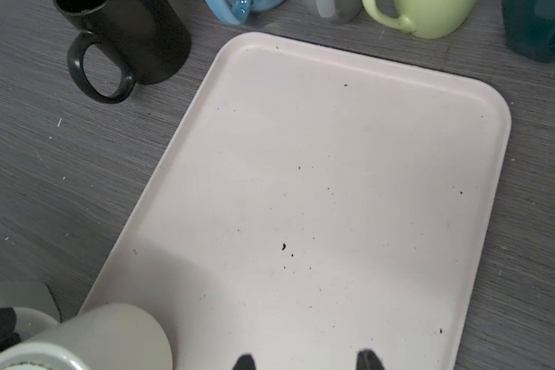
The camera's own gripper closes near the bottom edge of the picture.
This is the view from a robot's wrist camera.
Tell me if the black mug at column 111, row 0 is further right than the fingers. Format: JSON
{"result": false}
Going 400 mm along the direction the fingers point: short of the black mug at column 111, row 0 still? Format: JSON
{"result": false}
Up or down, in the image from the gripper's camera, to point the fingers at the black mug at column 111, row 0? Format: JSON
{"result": "up"}
